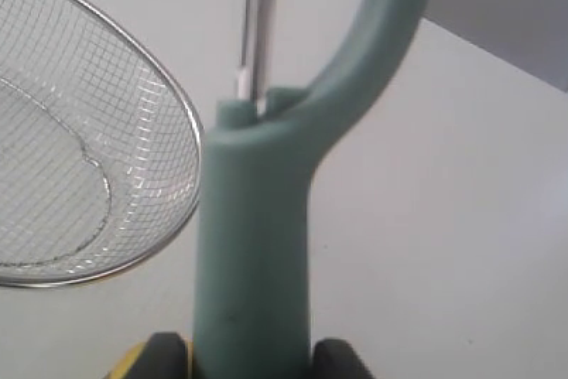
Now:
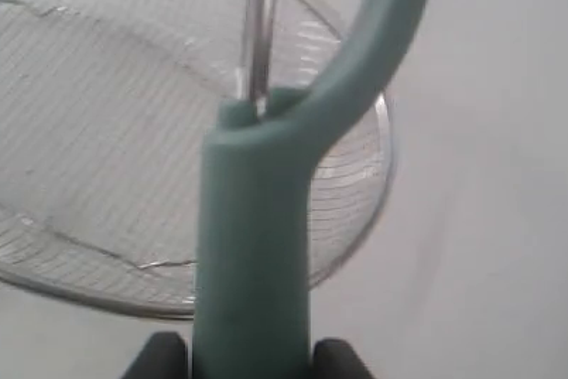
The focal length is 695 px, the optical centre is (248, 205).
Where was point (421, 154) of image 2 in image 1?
hidden
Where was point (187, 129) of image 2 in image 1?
[40, 160]
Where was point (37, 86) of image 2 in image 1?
out of view
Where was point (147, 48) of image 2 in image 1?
[14, 93]
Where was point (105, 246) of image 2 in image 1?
out of view
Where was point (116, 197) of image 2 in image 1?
out of view
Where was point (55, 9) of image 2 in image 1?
out of view
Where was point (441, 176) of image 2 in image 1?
hidden
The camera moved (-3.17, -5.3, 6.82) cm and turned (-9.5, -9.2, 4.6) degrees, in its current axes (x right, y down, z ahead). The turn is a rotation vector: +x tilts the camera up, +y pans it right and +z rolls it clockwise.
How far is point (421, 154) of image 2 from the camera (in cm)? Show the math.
Same point in image 1: hidden, so can't triangulate
Depth by eye ≈ 39.3 cm
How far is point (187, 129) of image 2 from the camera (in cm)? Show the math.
Same point in image 1: (40, 160)
Lens distortion: small
Corrected for the turn = (40, 160) rotated by (9.5, 9.2, -4.6) degrees = (146, 58)
Shift in y = 58 - 129 = -71 px
Pixels from centre = 58 - 205 = -147 px
Depth = (focal length × move down - pixels from centre × move ahead) / shift = (695 × (-5.3) - (-147) × 6.82) / (-71) = (-3683.5 - (-1002.54)) / (-71) = -2680.96 / (-71) = 37.8 cm
